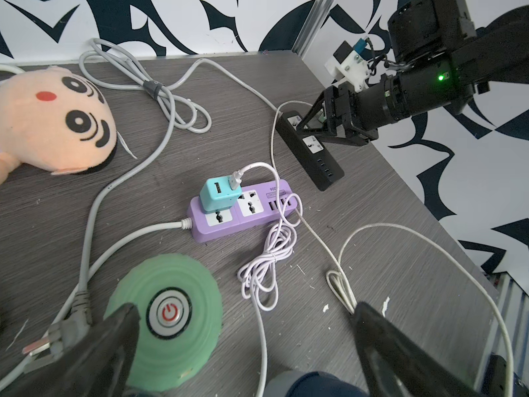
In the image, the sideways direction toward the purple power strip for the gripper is right.
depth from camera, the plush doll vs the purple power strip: closer
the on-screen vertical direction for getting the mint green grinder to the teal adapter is up
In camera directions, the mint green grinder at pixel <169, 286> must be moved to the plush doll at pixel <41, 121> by 13.6 cm left, 12.1 cm up and 5.2 cm forward.
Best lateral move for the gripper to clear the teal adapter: right.
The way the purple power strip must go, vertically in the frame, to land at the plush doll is up.
